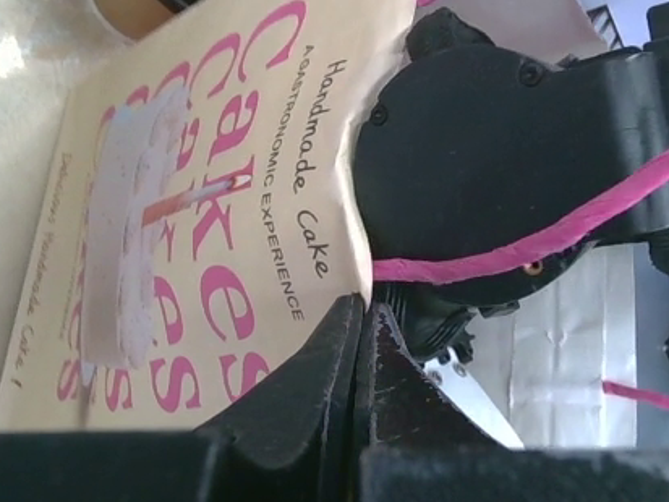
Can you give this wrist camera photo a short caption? Gripper at a printed paper bag
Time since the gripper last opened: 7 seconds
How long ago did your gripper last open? 7 seconds ago
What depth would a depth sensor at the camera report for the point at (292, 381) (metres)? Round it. 0.10
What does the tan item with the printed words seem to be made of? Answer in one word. Paper
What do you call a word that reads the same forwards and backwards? A palindrome
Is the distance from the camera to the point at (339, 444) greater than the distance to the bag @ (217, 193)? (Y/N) N.
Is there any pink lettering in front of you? Yes, there are large pink letters printed on the tan surface.
